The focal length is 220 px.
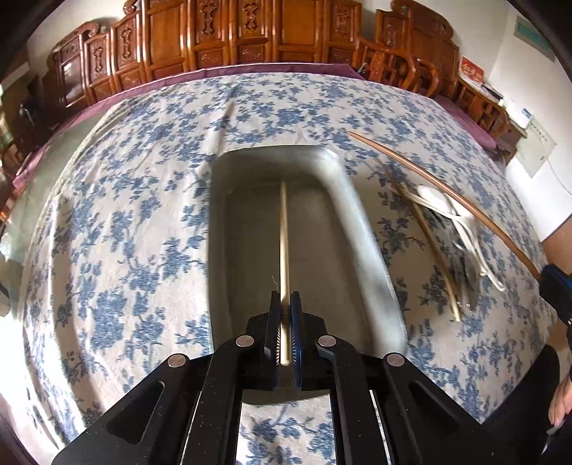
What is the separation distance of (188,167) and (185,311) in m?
0.185

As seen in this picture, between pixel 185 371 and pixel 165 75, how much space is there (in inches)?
53.73

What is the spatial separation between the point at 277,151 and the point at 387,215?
146mm

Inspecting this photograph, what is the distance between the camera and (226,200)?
0.224 metres

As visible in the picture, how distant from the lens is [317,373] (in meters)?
0.066

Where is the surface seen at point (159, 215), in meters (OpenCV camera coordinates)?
(-0.145, -0.032, 0.221)

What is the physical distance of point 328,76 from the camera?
18.93 inches

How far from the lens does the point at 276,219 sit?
22.2 cm

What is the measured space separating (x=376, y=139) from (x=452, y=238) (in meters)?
0.202

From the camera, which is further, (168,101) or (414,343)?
(168,101)

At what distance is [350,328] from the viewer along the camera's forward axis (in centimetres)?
17.5

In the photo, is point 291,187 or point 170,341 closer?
point 170,341

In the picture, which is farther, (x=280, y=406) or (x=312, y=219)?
(x=312, y=219)

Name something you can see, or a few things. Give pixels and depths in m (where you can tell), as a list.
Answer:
- pale chopstick (283,236)
- metal tray (361,229): 0.170 m

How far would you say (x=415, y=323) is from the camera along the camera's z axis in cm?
17.7

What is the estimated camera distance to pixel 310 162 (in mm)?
222

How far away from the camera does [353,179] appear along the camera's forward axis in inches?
10.40

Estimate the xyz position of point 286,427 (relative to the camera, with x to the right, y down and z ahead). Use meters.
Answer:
(0.001, 0.147, 0.130)
